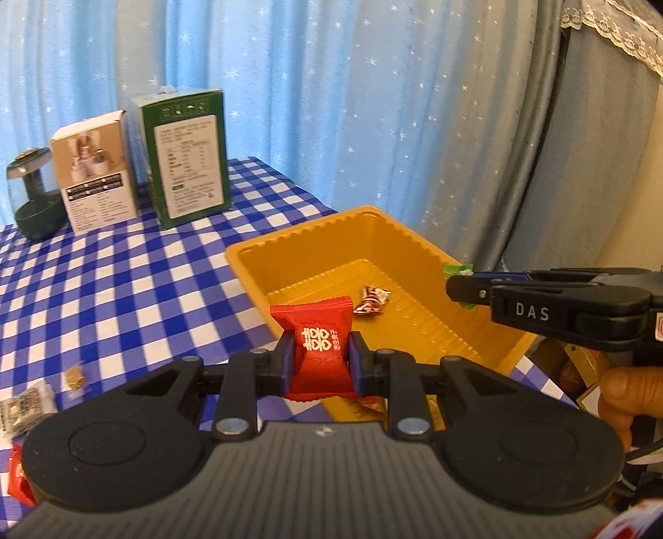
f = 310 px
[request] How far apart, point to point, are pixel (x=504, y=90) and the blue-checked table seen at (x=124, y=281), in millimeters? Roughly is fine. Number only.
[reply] 1148
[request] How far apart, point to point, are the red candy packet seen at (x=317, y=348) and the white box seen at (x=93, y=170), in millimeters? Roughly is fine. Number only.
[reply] 493
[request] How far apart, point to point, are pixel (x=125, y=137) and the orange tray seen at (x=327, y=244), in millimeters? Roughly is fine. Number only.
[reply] 383
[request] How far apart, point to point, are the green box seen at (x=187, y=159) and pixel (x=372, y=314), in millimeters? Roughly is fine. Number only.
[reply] 340
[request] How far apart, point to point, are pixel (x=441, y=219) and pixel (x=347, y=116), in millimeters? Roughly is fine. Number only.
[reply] 598
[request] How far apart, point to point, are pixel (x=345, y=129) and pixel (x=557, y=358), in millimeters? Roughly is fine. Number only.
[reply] 1262
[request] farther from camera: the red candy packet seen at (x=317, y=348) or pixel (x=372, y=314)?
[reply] pixel (x=372, y=314)
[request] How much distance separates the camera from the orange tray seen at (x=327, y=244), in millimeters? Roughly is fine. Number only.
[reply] 383
